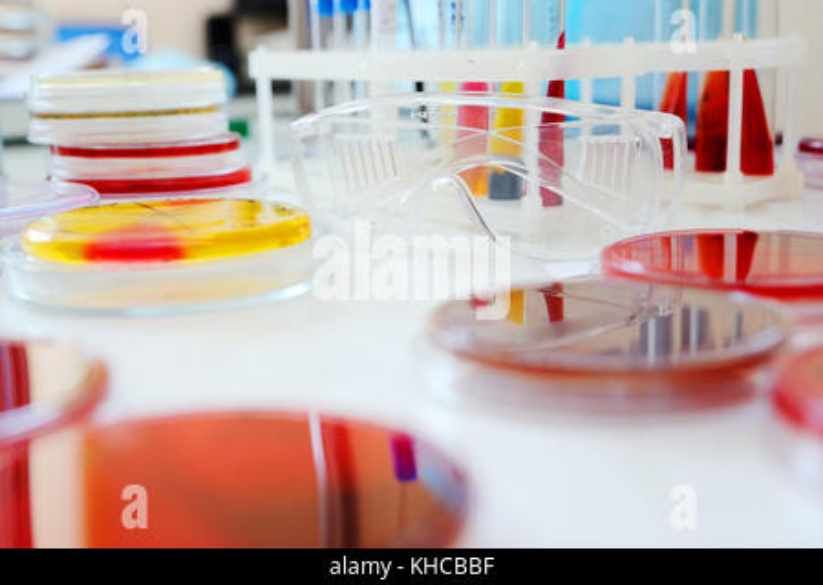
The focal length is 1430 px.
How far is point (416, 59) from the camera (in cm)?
52.3
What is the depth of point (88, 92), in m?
0.58
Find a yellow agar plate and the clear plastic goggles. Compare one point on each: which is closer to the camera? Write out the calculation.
Yellow agar plate: at (165, 229), depth ≈ 44.4 cm
Clear plastic goggles: at (494, 170), depth ≈ 52.1 cm
Depths: 44.4 < 52.1
Answer: yellow agar plate
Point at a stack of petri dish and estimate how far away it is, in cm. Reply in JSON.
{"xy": [138, 130], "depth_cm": 58.7}
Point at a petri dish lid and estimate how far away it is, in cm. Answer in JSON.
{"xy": [256, 481], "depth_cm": 32.7}
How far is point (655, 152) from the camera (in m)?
0.47
